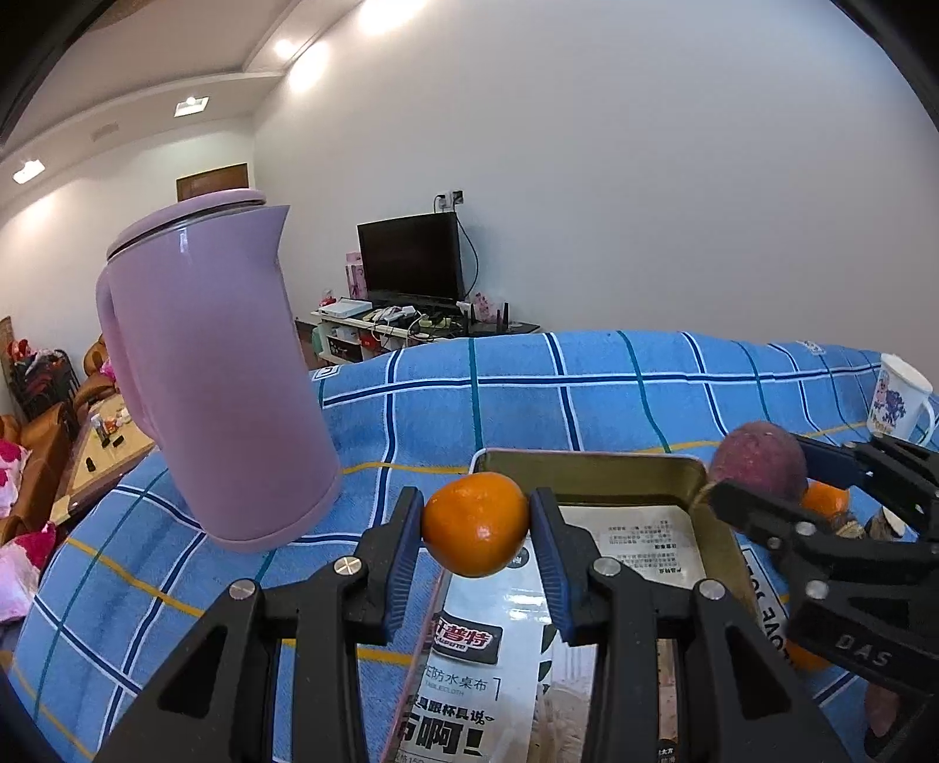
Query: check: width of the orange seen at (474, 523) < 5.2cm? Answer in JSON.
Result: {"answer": true}
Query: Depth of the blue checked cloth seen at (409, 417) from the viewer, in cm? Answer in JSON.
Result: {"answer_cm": 30.8}
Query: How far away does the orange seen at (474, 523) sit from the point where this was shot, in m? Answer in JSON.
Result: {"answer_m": 0.102}
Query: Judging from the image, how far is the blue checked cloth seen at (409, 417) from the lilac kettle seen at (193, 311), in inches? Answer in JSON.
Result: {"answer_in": 7.8}
